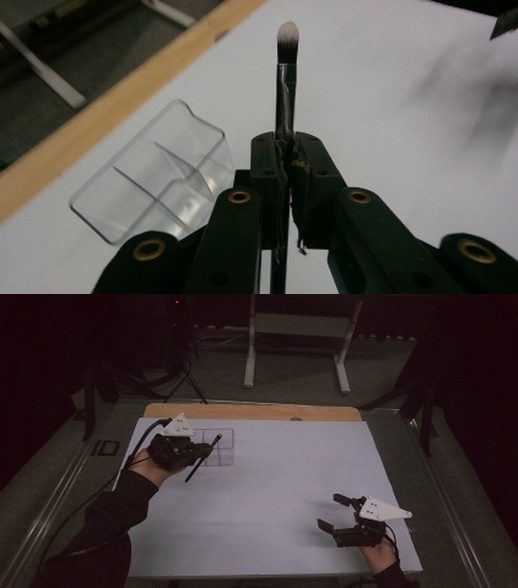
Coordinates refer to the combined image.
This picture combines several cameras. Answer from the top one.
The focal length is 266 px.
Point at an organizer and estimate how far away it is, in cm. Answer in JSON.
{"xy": [153, 178], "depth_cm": 27.5}
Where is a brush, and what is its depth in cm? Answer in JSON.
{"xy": [284, 92], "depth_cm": 9.5}
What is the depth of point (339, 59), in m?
0.416
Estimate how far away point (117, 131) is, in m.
0.373
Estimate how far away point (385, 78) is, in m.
0.388
